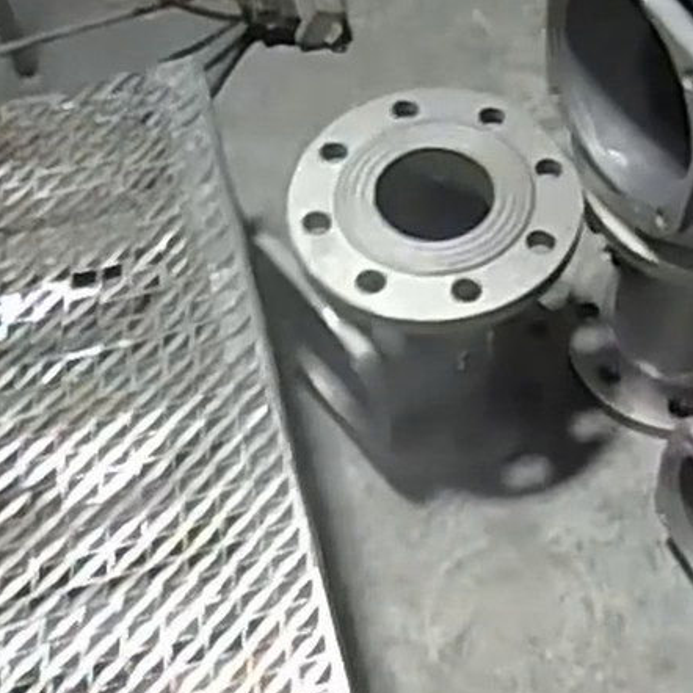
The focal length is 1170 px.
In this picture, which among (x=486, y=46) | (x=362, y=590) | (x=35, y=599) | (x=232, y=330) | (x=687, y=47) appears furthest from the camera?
(x=486, y=46)

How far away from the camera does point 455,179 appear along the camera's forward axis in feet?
2.614

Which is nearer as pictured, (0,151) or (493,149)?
(493,149)

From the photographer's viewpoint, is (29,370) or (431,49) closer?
(29,370)

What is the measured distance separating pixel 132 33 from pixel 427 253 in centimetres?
59.6

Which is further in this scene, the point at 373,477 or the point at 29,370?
the point at 373,477

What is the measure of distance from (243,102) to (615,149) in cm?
53.7

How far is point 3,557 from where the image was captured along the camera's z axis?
0.713 m

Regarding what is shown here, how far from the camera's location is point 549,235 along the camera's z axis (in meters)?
0.756

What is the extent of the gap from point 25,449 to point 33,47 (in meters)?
0.602

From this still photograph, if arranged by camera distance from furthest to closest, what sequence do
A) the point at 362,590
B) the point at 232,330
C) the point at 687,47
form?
the point at 362,590 → the point at 232,330 → the point at 687,47

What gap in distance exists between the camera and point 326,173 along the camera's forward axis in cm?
80.8

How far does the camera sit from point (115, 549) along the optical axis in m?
0.710

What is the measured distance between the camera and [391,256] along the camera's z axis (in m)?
0.763

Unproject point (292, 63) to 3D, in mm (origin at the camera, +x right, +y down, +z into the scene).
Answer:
(-54, -288, 1206)

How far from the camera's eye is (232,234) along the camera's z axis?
0.821m

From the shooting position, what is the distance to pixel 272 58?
1.212 metres

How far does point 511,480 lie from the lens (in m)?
0.918

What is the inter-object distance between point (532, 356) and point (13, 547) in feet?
1.463

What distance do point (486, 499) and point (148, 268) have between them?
0.316 meters

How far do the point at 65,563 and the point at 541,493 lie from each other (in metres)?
0.379

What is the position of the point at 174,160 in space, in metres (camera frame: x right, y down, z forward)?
(-0.124, -0.135, 0.866)

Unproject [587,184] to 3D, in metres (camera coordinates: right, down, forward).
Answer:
(0.162, -0.109, 0.776)
